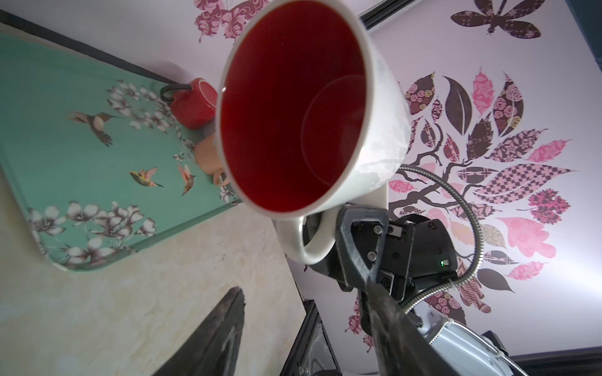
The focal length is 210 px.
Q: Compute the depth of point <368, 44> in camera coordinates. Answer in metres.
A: 0.066m
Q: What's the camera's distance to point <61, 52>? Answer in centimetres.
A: 31.7cm
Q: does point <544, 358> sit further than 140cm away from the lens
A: no
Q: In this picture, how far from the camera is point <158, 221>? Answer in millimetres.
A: 366mm
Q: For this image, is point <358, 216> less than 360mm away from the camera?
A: yes
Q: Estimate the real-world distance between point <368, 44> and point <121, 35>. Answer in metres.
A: 0.562m
